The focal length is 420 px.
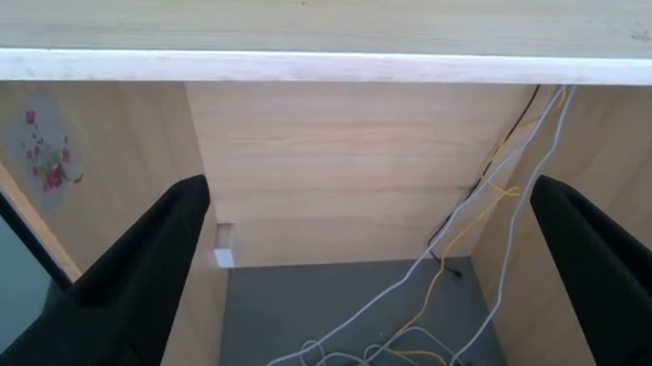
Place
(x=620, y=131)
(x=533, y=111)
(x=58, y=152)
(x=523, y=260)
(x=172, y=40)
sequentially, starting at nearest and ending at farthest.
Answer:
(x=172, y=40) → (x=58, y=152) → (x=620, y=131) → (x=533, y=111) → (x=523, y=260)

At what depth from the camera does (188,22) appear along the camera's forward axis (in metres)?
0.266

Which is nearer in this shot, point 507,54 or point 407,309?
point 507,54

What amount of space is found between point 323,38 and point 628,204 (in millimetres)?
691

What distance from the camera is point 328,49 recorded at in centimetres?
25.0

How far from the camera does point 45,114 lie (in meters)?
0.365

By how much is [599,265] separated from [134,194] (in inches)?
21.40

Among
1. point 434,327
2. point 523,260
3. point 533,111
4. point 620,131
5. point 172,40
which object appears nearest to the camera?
point 172,40

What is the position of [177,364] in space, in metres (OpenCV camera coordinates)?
(-0.257, 0.315, 0.722)

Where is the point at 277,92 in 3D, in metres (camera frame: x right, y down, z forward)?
(-0.094, -0.175, 0.829)

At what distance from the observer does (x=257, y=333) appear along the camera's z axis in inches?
43.37

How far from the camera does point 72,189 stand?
0.403m

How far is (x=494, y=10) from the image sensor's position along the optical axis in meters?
0.300

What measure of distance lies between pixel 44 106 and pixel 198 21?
0.188 meters

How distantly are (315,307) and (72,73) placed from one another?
1.004m

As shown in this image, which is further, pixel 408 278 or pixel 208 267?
pixel 408 278

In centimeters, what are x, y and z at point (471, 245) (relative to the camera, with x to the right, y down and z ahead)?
(44.0, 19.0, 124.5)

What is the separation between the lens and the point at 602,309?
94 mm

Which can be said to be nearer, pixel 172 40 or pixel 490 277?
pixel 172 40

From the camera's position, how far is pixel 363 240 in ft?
3.917

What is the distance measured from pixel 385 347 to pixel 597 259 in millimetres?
1079

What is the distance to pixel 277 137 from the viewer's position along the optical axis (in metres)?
0.901

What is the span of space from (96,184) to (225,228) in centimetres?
62.5
